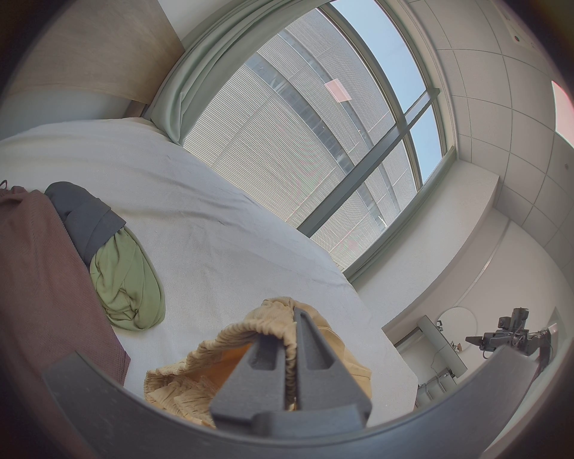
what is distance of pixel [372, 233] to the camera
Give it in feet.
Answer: 6.0 feet.
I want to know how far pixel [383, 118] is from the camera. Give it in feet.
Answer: 3.9 feet.
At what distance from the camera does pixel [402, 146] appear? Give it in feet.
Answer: 4.5 feet.
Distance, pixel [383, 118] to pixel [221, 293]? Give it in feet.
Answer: 6.3 feet.
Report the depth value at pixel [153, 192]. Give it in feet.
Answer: 1.0 feet.
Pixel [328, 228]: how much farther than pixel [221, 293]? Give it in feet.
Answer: 4.2 feet.
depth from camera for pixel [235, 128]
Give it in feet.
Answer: 3.0 feet.
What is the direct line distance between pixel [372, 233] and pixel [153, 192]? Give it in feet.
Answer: 6.9 feet.
